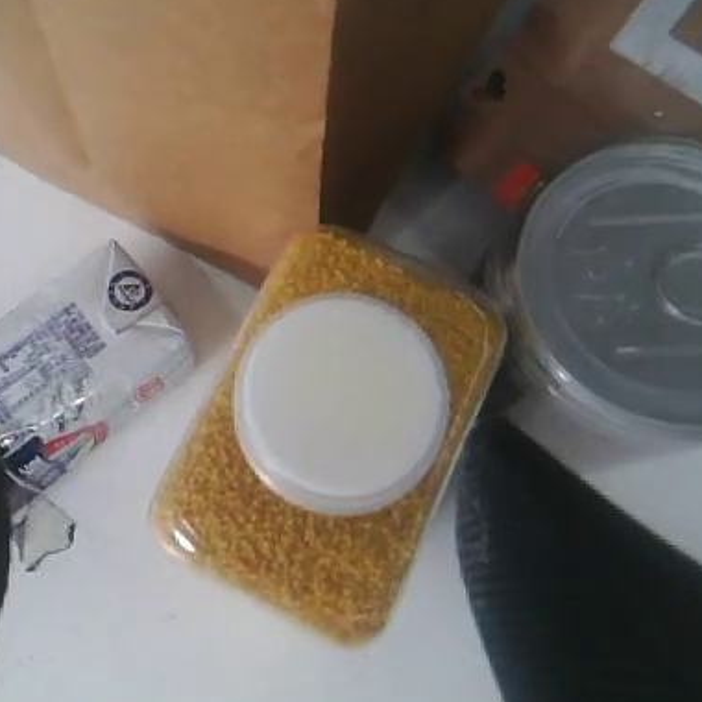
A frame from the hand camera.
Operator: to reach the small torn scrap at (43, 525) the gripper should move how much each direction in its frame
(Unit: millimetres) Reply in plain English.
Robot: 65 millimetres left, 133 millimetres down and 163 millimetres forward from the fingertips.
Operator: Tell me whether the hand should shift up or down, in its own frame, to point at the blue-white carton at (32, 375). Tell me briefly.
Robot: It's down in the gripper's frame.
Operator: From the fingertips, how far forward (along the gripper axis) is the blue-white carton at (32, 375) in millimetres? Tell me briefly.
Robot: 152 millimetres from the fingertips.
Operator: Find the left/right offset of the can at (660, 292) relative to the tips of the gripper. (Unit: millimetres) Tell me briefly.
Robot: Should be 102 millimetres right.
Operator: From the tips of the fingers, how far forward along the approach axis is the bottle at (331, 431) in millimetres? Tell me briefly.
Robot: The bottle at (331, 431): 44 millimetres.
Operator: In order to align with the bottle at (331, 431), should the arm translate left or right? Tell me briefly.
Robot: Easy: right.
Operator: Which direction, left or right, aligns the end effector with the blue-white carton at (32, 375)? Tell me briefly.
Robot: Looks like left.
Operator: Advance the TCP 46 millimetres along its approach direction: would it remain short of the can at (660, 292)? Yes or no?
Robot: Yes
